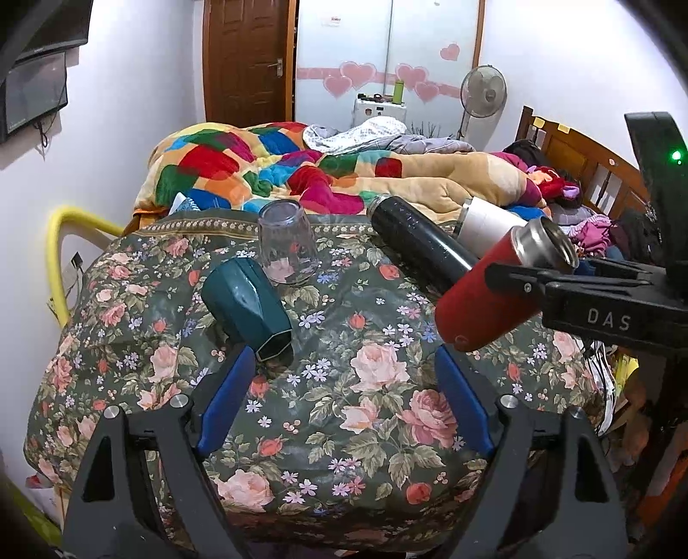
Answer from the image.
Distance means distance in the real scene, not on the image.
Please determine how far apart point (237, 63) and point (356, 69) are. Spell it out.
forty-eight inches
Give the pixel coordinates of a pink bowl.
not in view
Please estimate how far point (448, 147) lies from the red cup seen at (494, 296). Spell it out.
thirty inches
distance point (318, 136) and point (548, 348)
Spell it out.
thirty-nine inches
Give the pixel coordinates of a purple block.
not in the image
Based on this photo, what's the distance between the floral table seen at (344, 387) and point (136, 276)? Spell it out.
eighteen inches
